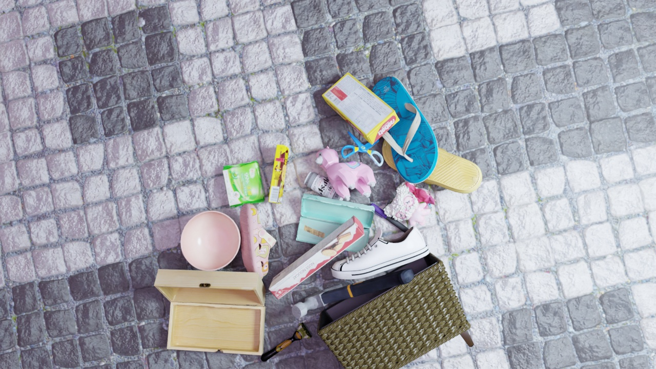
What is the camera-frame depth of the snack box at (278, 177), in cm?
120.9
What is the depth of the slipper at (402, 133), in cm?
115.3
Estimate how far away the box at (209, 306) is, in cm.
118.8
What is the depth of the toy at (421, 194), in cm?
118.9
